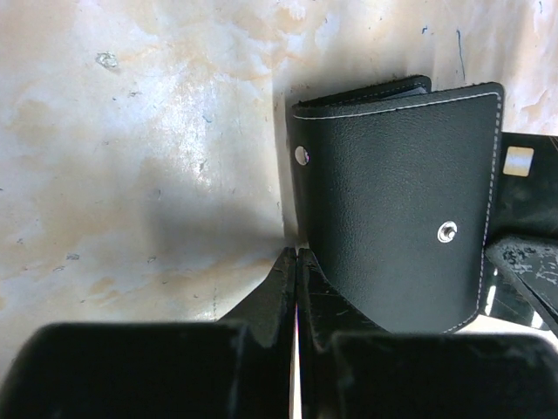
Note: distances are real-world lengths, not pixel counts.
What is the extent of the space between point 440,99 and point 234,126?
6.9cm

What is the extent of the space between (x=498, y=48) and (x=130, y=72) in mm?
175

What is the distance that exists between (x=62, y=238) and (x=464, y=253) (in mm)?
142

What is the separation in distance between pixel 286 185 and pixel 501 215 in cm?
9.0

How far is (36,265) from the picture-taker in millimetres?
106

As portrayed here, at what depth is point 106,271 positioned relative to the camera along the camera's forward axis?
117 millimetres

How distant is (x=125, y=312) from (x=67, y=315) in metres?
0.016

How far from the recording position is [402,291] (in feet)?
0.480

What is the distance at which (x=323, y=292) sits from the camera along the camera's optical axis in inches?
3.83

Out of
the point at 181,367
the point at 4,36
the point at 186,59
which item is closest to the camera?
the point at 181,367

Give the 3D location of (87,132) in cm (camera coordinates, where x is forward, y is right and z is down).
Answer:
(10.2, -5.1, -2.0)

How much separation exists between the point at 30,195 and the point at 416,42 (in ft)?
0.481

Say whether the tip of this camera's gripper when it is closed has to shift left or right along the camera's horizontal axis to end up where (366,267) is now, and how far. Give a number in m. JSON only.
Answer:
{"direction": "right", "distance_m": 0.025}

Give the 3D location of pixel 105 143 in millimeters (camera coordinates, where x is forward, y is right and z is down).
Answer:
(105, -47, -18)

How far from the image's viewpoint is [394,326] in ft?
0.499

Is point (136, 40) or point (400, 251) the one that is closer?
point (136, 40)

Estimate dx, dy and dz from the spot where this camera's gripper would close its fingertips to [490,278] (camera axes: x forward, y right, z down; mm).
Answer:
(16, 89, 12)

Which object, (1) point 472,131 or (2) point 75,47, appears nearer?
(2) point 75,47

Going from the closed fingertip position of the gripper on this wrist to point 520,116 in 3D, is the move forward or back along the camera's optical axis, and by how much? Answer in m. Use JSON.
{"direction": "forward", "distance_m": 0.064}

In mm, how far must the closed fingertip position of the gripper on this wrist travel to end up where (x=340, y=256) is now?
20

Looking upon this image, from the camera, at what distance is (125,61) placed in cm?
10.1

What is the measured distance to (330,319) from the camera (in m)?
0.080

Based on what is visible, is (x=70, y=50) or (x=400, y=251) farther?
(x=400, y=251)

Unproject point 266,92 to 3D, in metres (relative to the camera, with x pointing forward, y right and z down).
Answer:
(0.124, -0.004, -0.039)

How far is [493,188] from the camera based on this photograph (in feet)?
0.470

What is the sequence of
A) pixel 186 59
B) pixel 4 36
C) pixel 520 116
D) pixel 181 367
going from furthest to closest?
pixel 520 116
pixel 186 59
pixel 4 36
pixel 181 367

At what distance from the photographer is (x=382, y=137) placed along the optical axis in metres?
0.121
